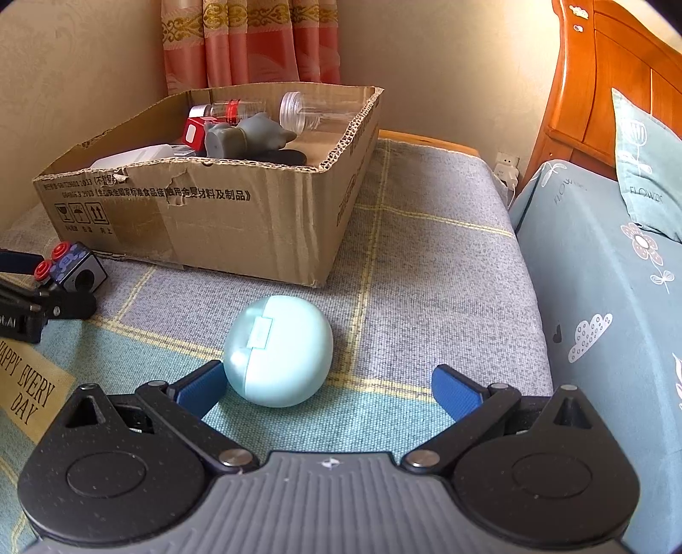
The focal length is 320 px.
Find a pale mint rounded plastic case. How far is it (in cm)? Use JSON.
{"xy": [280, 341], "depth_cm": 12.5}
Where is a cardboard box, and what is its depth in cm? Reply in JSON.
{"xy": [233, 216], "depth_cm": 15.2}
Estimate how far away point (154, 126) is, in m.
0.289
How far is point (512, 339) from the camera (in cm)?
16.6
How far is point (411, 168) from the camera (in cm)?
30.4
